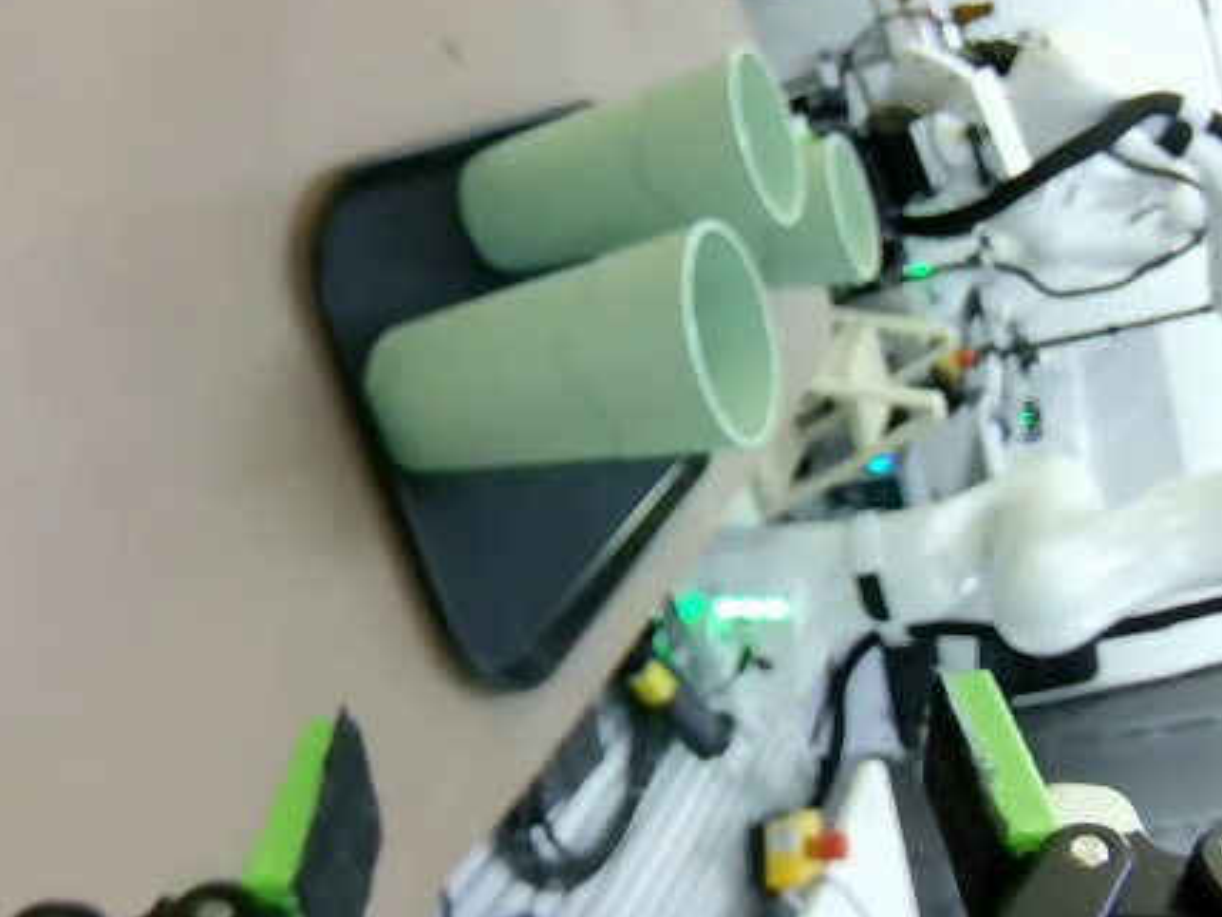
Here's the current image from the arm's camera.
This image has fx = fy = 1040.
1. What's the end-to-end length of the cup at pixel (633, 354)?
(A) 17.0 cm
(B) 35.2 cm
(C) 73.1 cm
A
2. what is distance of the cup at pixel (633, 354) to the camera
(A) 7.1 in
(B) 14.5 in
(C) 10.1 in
B
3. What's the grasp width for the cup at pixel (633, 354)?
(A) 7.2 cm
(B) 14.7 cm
A
